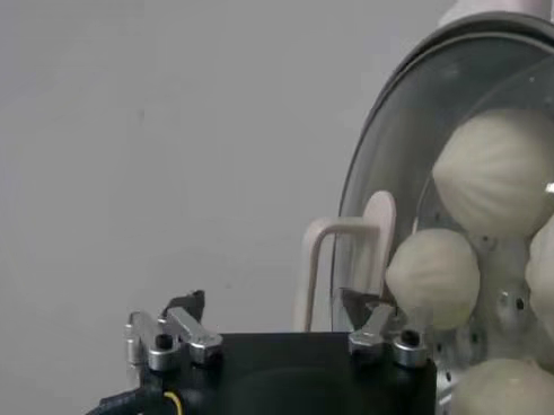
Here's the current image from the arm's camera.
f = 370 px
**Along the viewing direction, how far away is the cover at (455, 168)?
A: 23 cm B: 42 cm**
A

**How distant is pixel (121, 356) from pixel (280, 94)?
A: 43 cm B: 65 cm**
A

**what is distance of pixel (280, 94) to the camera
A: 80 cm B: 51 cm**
B

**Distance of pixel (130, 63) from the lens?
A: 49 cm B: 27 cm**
A

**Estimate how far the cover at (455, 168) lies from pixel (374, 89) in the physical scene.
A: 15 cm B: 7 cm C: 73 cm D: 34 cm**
D

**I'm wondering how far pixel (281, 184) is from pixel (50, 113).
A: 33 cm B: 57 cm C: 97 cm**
A

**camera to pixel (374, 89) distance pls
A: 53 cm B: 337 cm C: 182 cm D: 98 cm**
A

